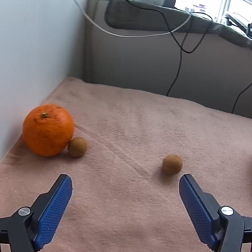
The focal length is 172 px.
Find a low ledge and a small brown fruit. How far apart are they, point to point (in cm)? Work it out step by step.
Low ledge: pixel (171, 20), depth: about 36.8 cm
Small brown fruit: pixel (77, 146), depth: about 21.5 cm
Offset across the image: about 35.6 cm
Depth offset = 36.8 - 21.5 = 15.3 cm
Total distance = sqrt(offset across the image^2 + depth offset^2) = sqrt(35.6^2 + 15.3^2) = 38.7 cm
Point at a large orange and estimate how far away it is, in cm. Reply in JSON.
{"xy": [48, 129], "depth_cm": 18.9}
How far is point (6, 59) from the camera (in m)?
0.156
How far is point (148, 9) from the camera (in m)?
0.343
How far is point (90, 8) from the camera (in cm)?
37.1
